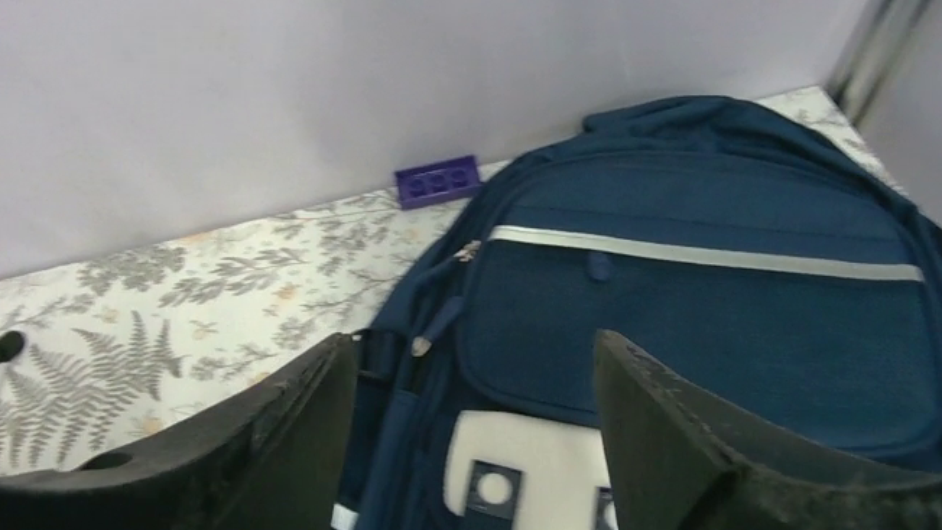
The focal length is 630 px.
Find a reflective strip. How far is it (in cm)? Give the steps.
Location: (548, 237)
Edge pixels: (492, 234), (921, 276)
Size in the image = √((921 − 492)² + (276 − 234)²) = 431 px
True size ≈ 23.4 cm
Distance = focal length × true size / size in the image = 630 × 23.4 / 431 = 34.2 cm
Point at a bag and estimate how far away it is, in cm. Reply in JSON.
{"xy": [688, 230], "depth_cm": 36.2}
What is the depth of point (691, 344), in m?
0.33
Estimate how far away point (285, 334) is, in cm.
42.4
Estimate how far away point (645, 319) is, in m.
0.34
